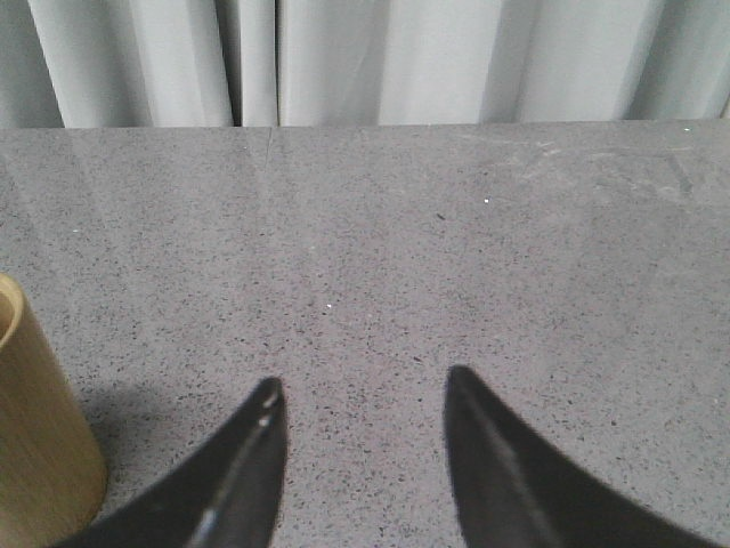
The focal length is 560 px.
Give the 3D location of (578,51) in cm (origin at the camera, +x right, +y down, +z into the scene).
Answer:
(24.6, -23.6, 64.1)

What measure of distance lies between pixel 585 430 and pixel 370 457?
13.1 cm

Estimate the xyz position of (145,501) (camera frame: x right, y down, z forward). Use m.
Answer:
(-0.027, 0.030, 0.071)

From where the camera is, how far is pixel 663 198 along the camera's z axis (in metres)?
0.54

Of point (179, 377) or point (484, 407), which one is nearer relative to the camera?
point (484, 407)

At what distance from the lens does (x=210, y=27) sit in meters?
0.58

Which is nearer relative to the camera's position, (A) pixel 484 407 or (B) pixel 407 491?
(A) pixel 484 407

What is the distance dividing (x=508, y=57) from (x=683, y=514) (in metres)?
0.49

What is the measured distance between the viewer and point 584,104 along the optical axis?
677 millimetres

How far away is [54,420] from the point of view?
0.822 feet

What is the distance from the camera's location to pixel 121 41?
61.2 centimetres

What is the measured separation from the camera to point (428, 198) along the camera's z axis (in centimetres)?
53.6

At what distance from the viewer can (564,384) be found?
36.6cm

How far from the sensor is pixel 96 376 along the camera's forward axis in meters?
0.37

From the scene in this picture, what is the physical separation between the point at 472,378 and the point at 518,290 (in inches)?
13.47

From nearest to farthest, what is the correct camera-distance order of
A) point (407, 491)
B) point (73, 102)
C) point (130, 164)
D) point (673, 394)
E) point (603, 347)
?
point (407, 491), point (673, 394), point (603, 347), point (130, 164), point (73, 102)

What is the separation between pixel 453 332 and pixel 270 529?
0.31 meters

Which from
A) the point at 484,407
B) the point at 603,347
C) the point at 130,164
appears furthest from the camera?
the point at 130,164

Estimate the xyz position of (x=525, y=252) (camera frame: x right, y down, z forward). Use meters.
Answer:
(0.138, -0.007, 0.473)

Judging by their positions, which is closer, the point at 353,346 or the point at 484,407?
the point at 484,407

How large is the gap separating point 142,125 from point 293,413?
47.0 cm

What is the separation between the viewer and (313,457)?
12.73 inches

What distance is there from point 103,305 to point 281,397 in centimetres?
36.1
